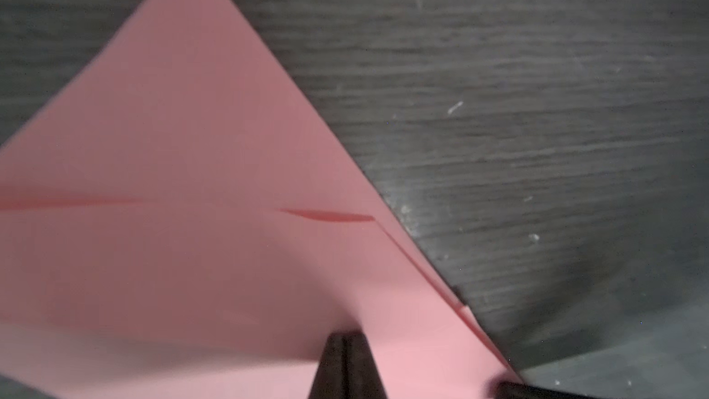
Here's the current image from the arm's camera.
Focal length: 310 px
Q: I need to point straight at the paper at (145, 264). How much left/right, how much up/down?
Options: 0.046 metres to the left, 0.038 metres up | 0.046 metres to the right, 0.038 metres down | 0.046 metres to the left, 0.038 metres down | 0.046 metres to the right, 0.038 metres up
A: 0.046 metres to the left, 0.038 metres up
